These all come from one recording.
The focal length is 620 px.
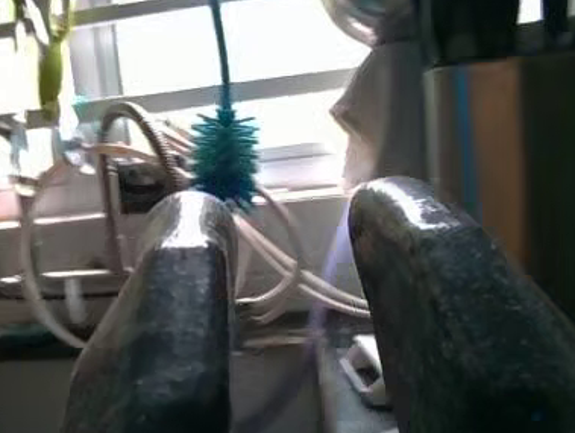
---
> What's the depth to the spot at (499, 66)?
0.380 m
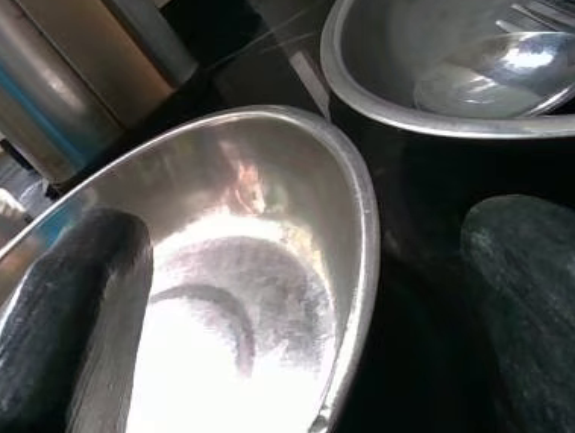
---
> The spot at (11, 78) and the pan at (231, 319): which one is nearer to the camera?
the pan at (231, 319)
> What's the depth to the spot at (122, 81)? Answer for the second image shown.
0.293 m
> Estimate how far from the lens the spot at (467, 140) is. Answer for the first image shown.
0.393 m
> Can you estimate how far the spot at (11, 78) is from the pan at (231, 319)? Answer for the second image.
0.184 m
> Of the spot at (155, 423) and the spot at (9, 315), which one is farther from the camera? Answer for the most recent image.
the spot at (155, 423)
